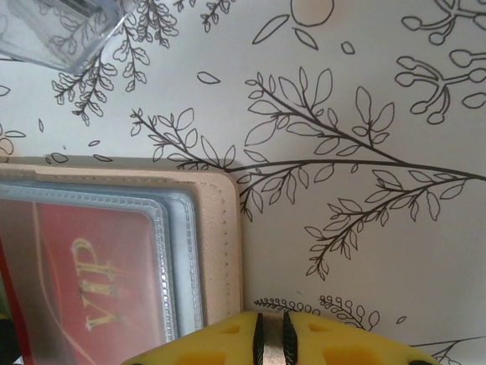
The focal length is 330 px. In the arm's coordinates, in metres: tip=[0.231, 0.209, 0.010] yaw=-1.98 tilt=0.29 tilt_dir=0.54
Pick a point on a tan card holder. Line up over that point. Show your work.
Tan card holder: at (214, 189)
Going straight down, the gripper lands at: (275, 324)
Offset right in the picture ≈ -0.014 m
Offset up in the picture ≈ 0.040 m
Picture right, in the arm's axes = (cos(yaw), sin(yaw)) = (cos(-1.98), sin(-1.98)) = (-0.398, -0.917)
Picture up, in the arm's axes = (-sin(yaw), cos(yaw)) = (0.917, -0.398)
Move = offset right × picture right + offset up × picture up = -0.014 × (-0.398, -0.917) + 0.040 × (0.917, -0.398) = (0.042, -0.003) m
Goal = tip + move = (0.231, 0.209) + (0.042, -0.003) = (0.273, 0.206) m
Length of the move = √(0.042² + (-0.003)²) = 0.042 m
Lined up already (within 0.02 m)? 0.042 ≥ 0.02, so no
